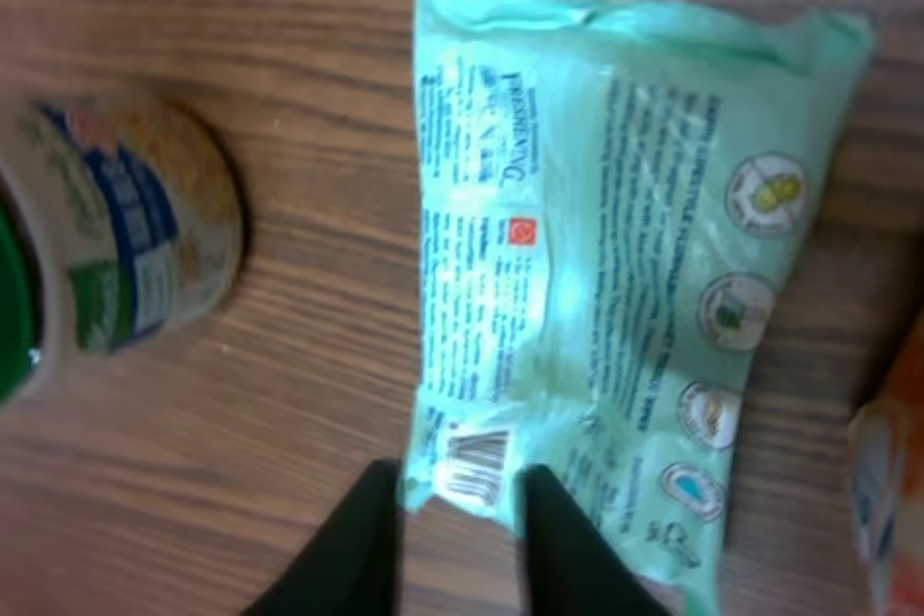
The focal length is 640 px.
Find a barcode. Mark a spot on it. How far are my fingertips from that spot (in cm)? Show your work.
Where the fingertips would meet: pixel (466, 494), depth ~ 9.5 cm
Barcode: pixel (475, 450), depth ~ 13.7 cm
Ahead = object depth - fingertip depth = 13.7 - 9.5 = 4.2 cm
Right of the fingertips ~ 0.2 cm
Down from the fingertips ~ 0.6 cm
Distance = sqrt(ahead**2 + right**2 + down**2) = sqrt(4.2**2 + 0.2**2 + 0.6**2) = 4.2 cm
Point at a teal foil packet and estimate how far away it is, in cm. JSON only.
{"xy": [631, 116], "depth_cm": 11.1}
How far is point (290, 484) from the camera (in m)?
0.195
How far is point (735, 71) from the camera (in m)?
0.107
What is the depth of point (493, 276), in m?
0.127
